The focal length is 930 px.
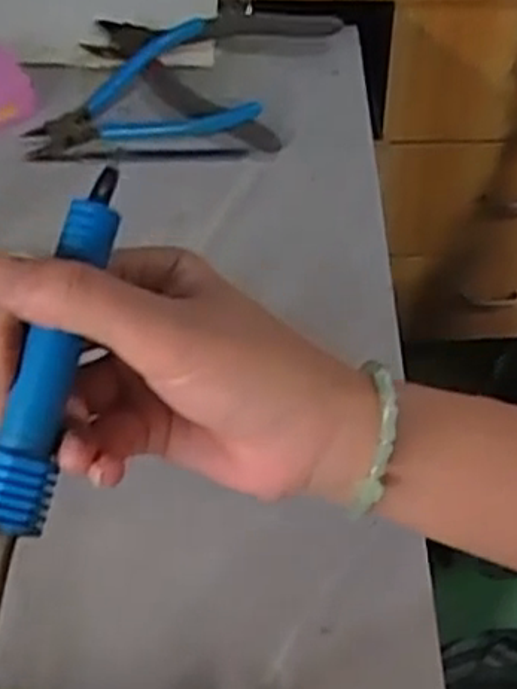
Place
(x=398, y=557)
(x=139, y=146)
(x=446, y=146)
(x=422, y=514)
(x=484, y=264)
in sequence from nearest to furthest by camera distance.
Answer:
(x=422, y=514) < (x=398, y=557) < (x=139, y=146) < (x=446, y=146) < (x=484, y=264)

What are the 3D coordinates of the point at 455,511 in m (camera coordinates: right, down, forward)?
(0.077, 0.065, 0.353)

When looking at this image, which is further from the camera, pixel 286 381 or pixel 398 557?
pixel 398 557

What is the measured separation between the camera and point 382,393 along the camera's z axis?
12.73 inches

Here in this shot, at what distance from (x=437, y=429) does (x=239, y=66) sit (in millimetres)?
436

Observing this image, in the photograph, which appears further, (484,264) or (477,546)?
(484,264)

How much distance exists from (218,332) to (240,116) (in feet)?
1.168

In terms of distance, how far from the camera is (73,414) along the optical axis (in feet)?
1.060

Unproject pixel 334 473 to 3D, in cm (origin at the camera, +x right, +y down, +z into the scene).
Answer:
(2.8, 4.7, 33.0)

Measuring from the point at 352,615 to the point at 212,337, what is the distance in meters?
0.177

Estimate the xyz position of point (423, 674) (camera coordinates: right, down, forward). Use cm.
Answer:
(7.2, 14.5, 39.1)

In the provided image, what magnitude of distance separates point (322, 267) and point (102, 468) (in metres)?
0.294

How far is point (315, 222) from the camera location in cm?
58.2

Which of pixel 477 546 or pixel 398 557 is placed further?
pixel 398 557

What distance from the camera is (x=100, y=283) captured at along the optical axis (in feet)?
0.978

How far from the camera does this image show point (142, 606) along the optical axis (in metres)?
0.422

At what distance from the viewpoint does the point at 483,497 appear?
35.2 centimetres

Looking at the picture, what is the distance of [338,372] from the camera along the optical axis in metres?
0.329

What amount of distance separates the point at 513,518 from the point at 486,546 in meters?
0.019

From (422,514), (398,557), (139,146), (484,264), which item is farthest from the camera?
(484,264)

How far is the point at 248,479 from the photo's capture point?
335 mm

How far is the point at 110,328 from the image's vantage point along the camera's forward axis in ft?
0.969

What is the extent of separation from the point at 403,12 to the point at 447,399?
53.2 centimetres
